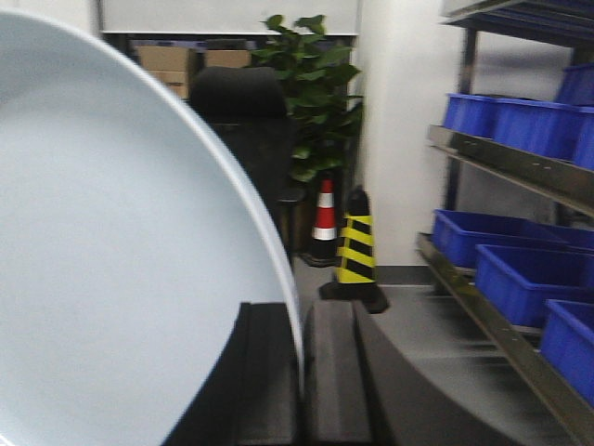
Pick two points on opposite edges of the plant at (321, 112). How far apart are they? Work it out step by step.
Real span ≈ 75.5 cm
Edge pixels: (295, 31), (338, 165)
Span in pixels = √((338 - 295)² + (165 - 31)²) = 141 px
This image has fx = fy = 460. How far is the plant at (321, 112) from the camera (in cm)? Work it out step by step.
Depth = focal length × real span / span in pixels = 460 × 75.5 / 141 = 246.3 cm
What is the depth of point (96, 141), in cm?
13.8
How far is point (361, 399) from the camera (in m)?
0.079
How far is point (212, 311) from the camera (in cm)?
13.7
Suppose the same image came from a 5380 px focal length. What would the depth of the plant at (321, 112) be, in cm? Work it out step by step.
Depth = focal length × real span / span in pixels = 5380 × 75.5 / 141 = 2880.8 cm
